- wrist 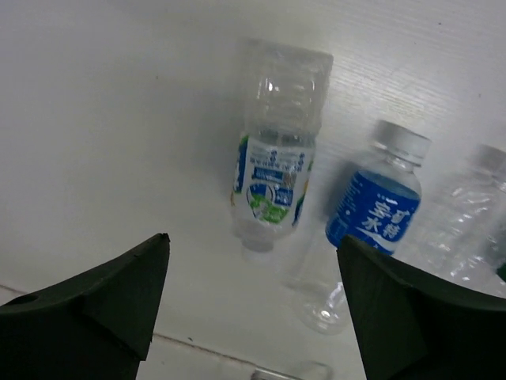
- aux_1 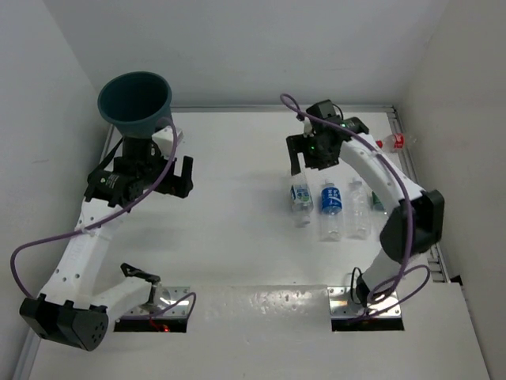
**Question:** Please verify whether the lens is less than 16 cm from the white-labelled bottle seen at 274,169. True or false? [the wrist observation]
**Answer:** False

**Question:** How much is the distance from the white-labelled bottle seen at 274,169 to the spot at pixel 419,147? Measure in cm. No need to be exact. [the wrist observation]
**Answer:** Roughly 12 cm

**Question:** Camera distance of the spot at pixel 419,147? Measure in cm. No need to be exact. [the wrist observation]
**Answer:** Roughly 25 cm

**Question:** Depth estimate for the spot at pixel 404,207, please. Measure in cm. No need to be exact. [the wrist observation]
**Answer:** Roughly 25 cm

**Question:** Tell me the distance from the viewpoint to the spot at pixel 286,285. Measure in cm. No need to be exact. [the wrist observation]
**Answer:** Roughly 37 cm

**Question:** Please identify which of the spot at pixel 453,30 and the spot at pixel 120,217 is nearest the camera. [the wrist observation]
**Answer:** The spot at pixel 453,30

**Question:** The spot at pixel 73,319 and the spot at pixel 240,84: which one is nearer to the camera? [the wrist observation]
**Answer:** The spot at pixel 73,319

